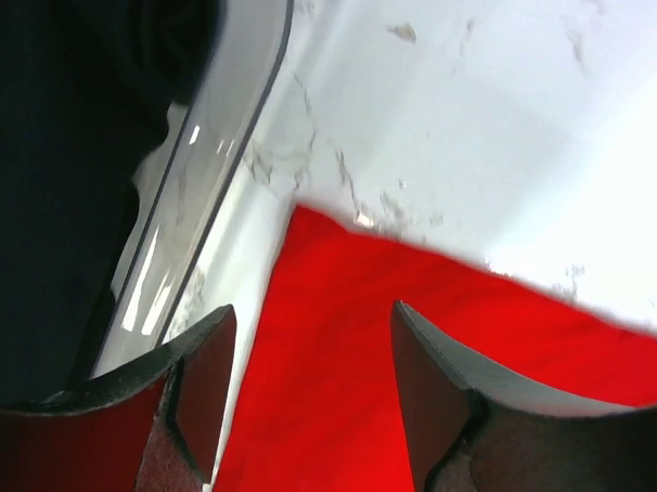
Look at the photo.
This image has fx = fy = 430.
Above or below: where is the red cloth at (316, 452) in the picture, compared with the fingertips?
below

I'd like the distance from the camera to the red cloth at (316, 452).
about 0.260 m

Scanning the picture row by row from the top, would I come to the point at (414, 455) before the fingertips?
no

